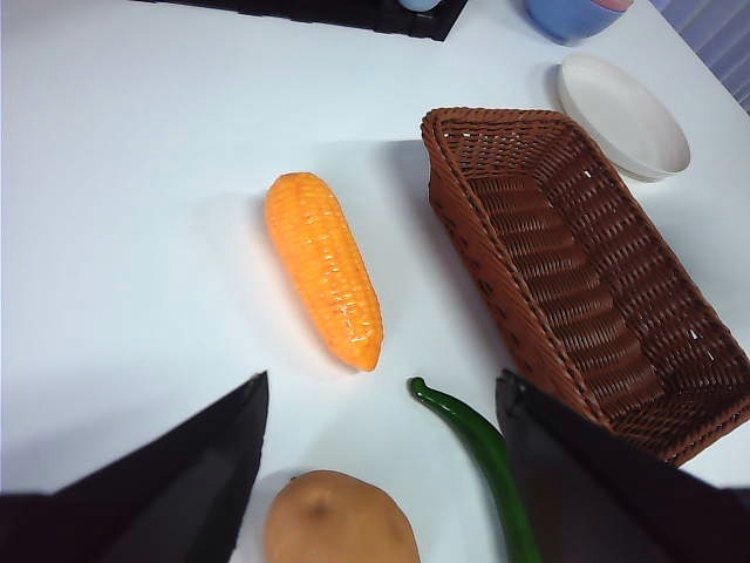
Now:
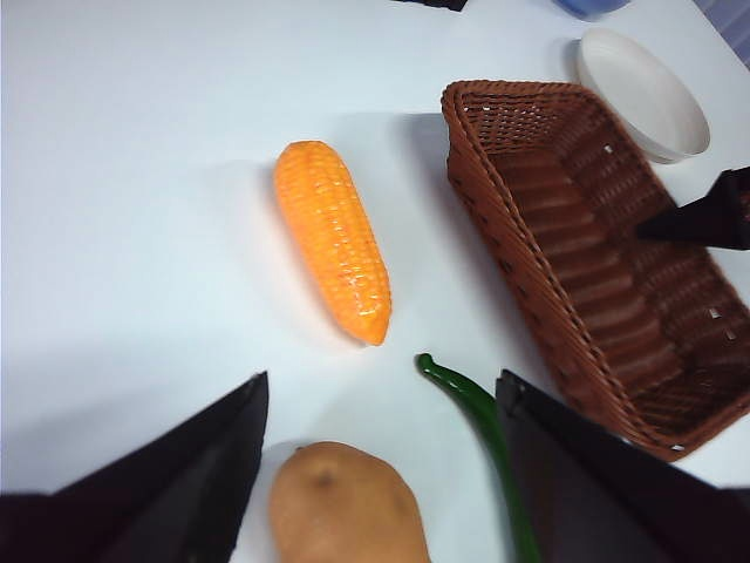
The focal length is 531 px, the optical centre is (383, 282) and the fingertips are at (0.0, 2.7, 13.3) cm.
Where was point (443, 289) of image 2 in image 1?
[431, 312]
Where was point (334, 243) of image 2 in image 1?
[325, 271]
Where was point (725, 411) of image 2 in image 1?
[705, 430]
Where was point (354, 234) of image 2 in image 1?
[345, 263]
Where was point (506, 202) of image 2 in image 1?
[485, 224]
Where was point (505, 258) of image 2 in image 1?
[485, 279]
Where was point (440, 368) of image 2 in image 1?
[431, 392]
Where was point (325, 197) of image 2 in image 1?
[315, 227]
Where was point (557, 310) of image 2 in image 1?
[534, 330]
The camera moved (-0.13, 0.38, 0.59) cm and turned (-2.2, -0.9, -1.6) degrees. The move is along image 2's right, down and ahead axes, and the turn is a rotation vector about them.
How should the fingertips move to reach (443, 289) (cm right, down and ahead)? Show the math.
In image 1: (431, 312)
Lens distortion: small
With the camera's turn undone = (431, 312) rotated by (2.2, 0.9, 1.6) degrees = (439, 293)
Parallax in x = 439 - 443 = -4 px, too small to triangulate
Depth by eye: about 38.9 cm
Right of the camera = (x - centre x) * depth / focal length = (443 - 383) * 38.9 / 531 = 4.4 cm
Down from the camera = (y - centre y) * depth / focal length = (289 - 282) * 38.9 / 531 = 0.5 cm
From the fingertips = (right, down, depth) - fingertips = (4.4, 0.5, 38.9) - (0.0, 2.7, 13.3) = (4.4, -2.2, 25.6) cm
Between the fingers? no
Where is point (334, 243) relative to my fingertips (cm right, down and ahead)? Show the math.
In image 1: (325, 271)
Lens distortion: small
With the camera's turn undone = (325, 271) rotated by (2.2, 0.9, 1.6) degrees = (334, 249)
Parallax in y = 249 - 243 = 6 px, too small to triangulate
Depth by eye: about 30.4 cm
Right of the camera = (x - centre x) * depth / focal length = (334 - 383) * 30.4 / 531 = -2.8 cm
Down from the camera = (y - centre y) * depth / focal length = (243 - 282) * 30.4 / 531 = -2.2 cm
From the fingertips = (right, down, depth) - fingertips = (-2.8, -2.2, 30.4) - (0.0, 2.7, 13.3) = (-2.8, -4.9, 17.1) cm
Between the fingers? no
